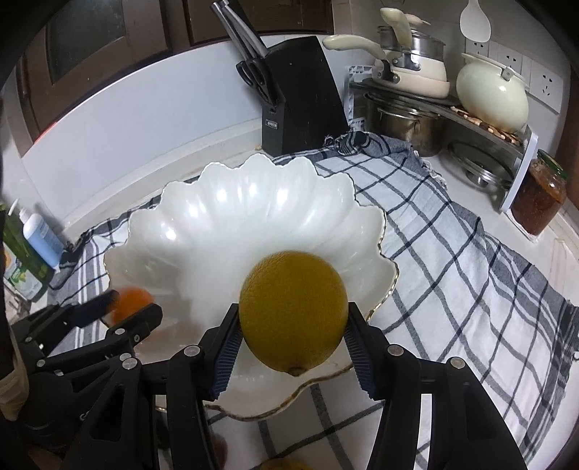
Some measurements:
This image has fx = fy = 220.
In three-dimensional space, how far apart are the spot at pixel (194, 236) and the spot at pixel (460, 258)? Answer: 0.337m.
Can the camera see the fragile scalloped bowl right now? Answer: Yep.
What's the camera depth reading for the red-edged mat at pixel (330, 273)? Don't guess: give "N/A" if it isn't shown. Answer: N/A
At what distance from the camera does the spot at pixel (291, 221) appear? Answer: 0.265m.
